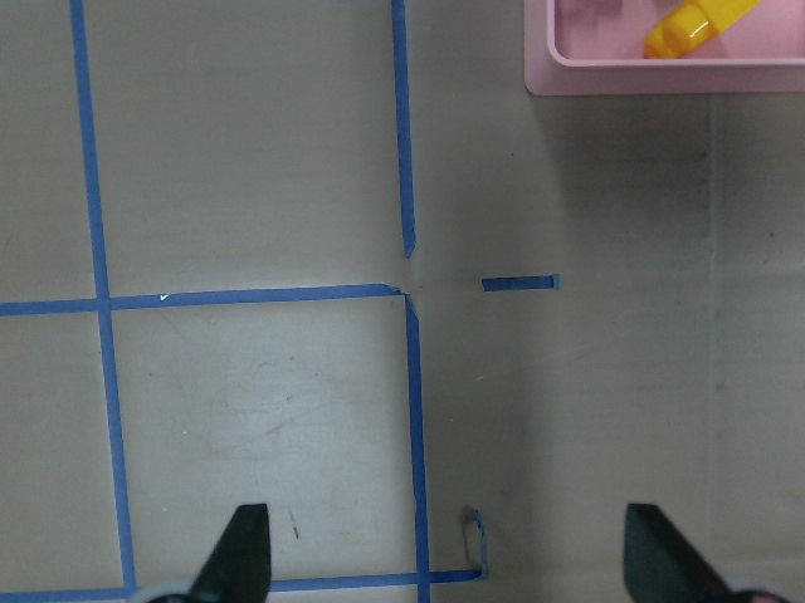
How far is the box at (629,78) from my fingertips (metres)? Answer: 0.348m.
You're trying to reach the yellow block at (698,28). Move left or right? Answer: Right.
remaining end effector advance to the yellow block at (698,28) (metres)? Answer: 0.262m.
